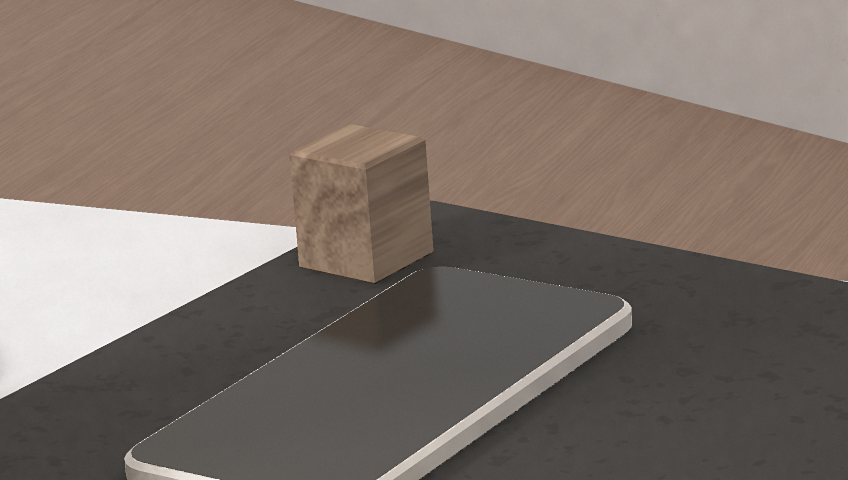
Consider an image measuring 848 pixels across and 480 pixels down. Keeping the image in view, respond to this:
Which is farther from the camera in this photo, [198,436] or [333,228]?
[333,228]

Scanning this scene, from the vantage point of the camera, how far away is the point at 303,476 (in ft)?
2.881

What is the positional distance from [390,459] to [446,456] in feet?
0.065

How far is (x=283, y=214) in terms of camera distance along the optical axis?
12.547 feet

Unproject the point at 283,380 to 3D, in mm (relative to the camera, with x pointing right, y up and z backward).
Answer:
(-40, -40, -939)

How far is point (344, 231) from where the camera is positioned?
1.024m

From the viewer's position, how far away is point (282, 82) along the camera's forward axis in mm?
4282

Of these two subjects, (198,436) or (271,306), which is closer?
(198,436)

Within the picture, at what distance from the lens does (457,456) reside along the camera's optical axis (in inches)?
35.55

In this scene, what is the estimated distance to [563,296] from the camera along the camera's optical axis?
98.4 cm

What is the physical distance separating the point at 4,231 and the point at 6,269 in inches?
1.39

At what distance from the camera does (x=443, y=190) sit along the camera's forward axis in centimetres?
386.3

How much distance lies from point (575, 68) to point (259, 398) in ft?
10.910

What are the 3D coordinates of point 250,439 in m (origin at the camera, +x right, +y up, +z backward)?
(-0.047, -0.054, -0.903)

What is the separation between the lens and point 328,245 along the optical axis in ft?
3.379

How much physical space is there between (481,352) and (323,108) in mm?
3233
